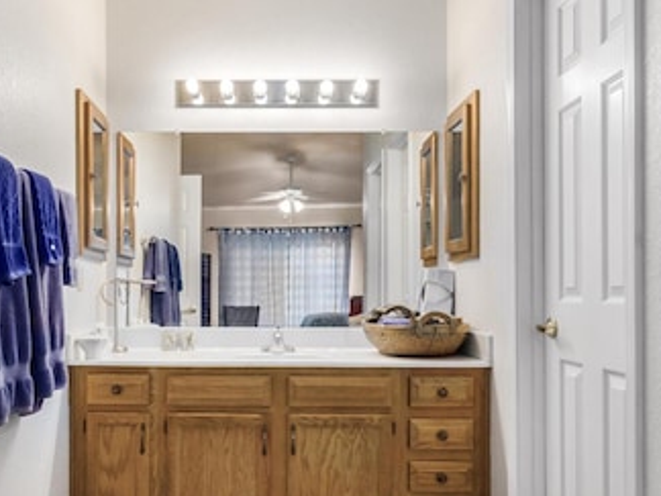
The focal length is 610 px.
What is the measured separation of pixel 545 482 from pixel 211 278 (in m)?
1.71

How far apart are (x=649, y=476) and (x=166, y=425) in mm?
1670

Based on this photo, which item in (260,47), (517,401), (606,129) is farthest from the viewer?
(260,47)

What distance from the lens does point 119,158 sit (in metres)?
2.88

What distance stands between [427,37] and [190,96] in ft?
3.91

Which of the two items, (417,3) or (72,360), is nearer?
(72,360)

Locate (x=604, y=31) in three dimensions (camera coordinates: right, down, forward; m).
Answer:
(0.75, -0.60, 1.85)

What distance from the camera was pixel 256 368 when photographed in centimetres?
238

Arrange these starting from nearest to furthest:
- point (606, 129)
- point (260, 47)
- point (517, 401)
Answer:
1. point (606, 129)
2. point (517, 401)
3. point (260, 47)

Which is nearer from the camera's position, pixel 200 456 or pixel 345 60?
pixel 200 456

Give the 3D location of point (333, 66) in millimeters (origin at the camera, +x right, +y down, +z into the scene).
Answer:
(-2, -880, 3089)

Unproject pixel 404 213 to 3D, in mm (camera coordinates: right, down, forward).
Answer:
(349, -160, 3046)

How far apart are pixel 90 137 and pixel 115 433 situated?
1.26 metres

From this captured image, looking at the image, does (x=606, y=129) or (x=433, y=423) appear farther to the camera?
(x=433, y=423)

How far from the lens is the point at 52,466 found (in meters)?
2.10

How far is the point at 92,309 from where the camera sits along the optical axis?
2593 millimetres

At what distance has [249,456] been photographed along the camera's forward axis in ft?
7.64

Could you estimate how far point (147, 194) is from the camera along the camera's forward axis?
2954 mm

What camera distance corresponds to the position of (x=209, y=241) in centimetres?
298

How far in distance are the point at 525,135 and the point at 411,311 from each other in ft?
3.07

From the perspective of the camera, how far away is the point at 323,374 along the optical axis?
239 centimetres

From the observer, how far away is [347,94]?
3.10m

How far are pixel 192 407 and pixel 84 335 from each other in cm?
57
